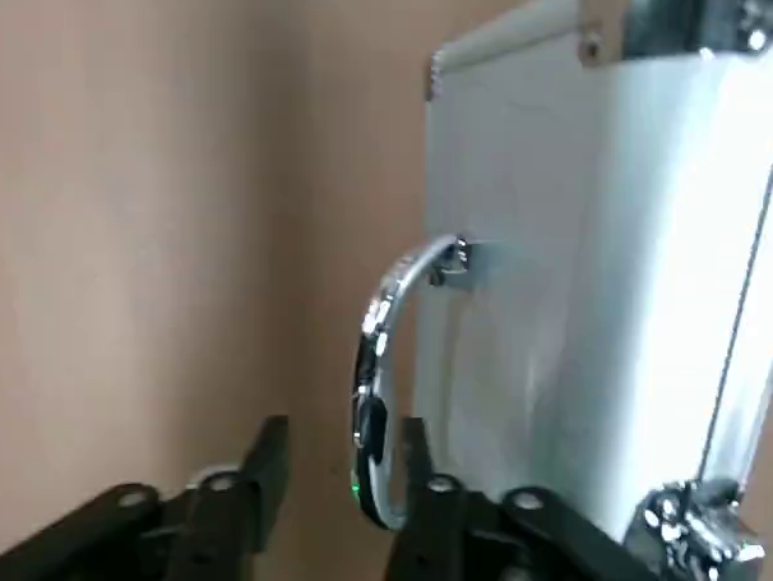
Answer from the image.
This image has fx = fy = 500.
The estimated depth of the chrome carrying handle from the camera is 0.23 m.
Pointing the fingers straight at the chrome carrying handle calls for a shift of 0.04 m to the right and 0.05 m up.
